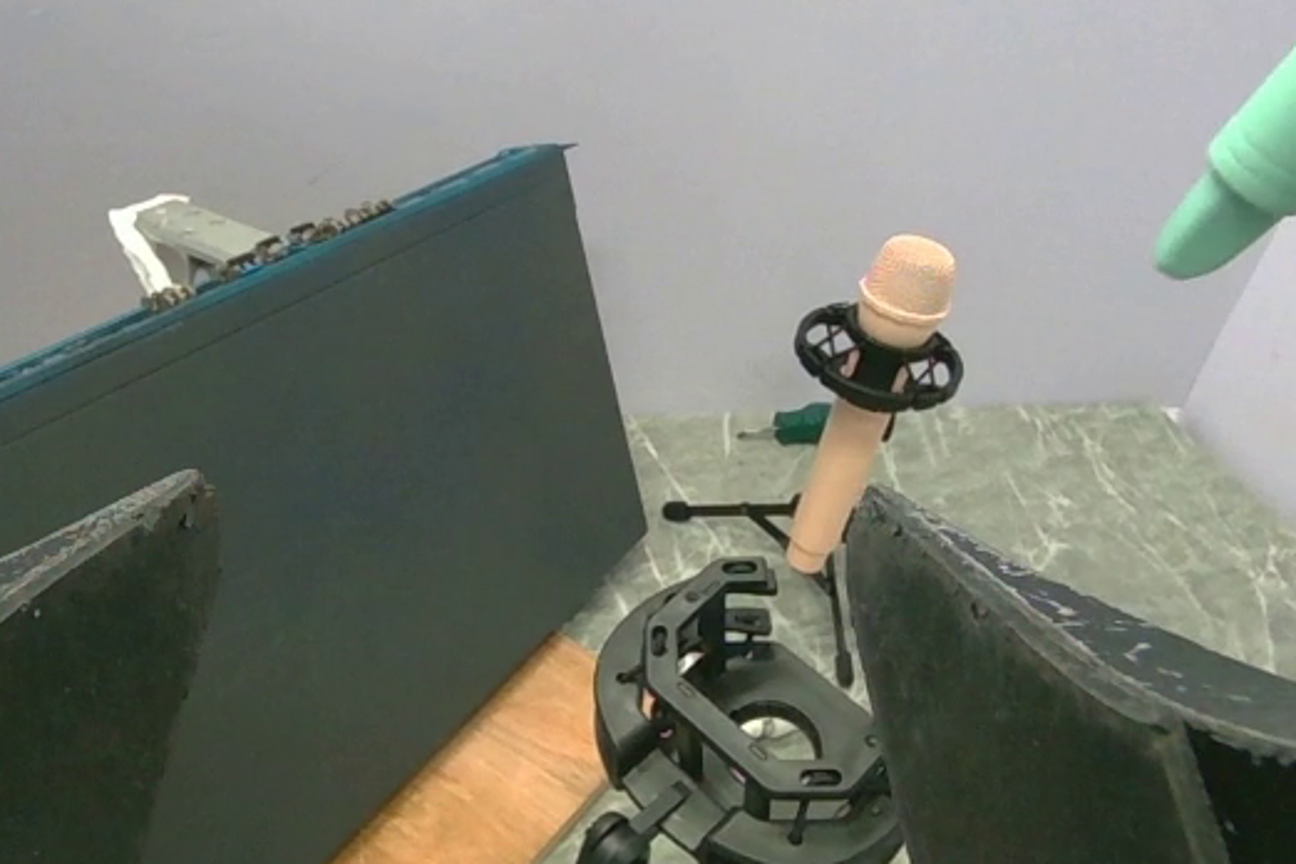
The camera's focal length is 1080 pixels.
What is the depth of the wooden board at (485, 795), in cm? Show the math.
True span ≈ 8.2 cm
Edge pixels: (439, 752), (544, 850)
Span in pixels = √((544 − 439)² + (850 − 752)²) = 144 px
Depth = focal length × true span ÷ span in pixels = 1080 × 8.2 ÷ 144 = 61.5 cm
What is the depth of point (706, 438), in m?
0.95
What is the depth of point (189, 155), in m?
0.76
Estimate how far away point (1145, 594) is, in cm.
84.9
